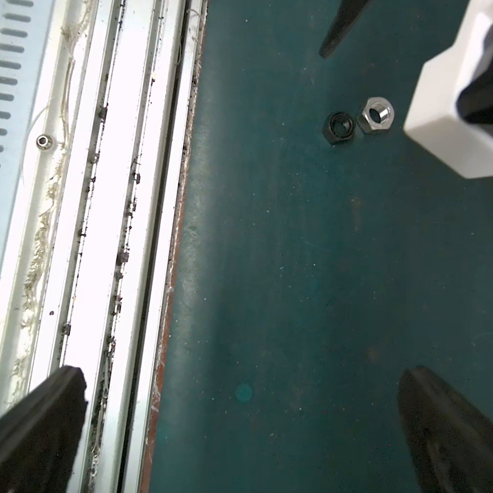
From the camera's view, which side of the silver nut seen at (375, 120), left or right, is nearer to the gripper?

Left

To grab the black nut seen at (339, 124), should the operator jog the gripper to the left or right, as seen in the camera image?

Right

